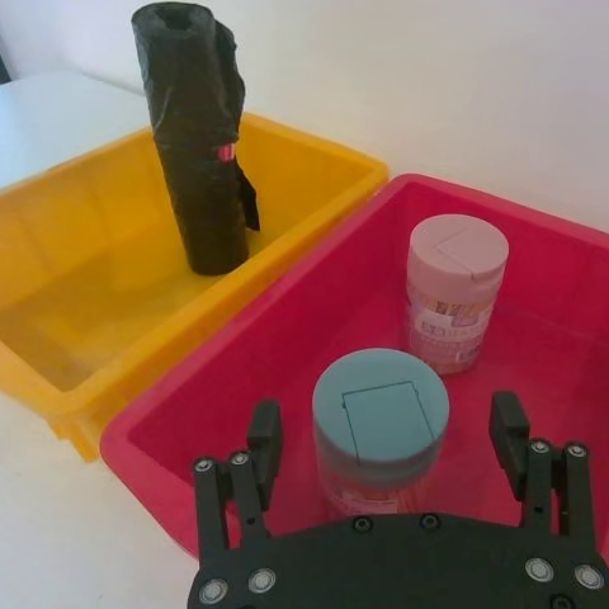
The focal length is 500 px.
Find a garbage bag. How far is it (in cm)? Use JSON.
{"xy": [193, 83], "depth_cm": 25.7}
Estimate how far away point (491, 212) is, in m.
0.30
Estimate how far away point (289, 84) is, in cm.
45.6
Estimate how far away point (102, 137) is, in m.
0.50
